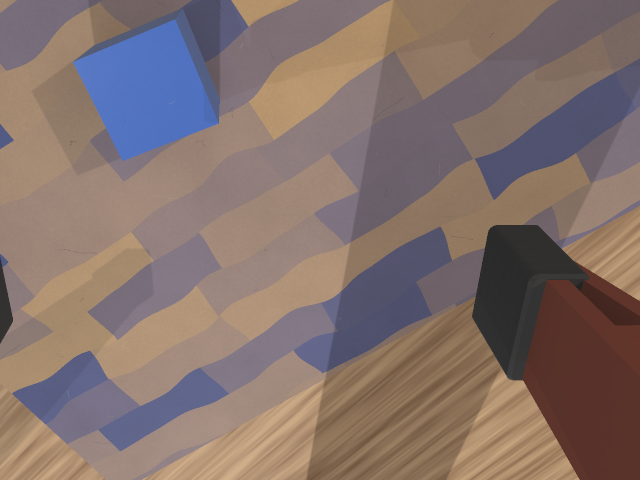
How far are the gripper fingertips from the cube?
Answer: about 87 millimetres
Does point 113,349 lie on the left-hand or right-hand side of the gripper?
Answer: left
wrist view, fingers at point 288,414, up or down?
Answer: down
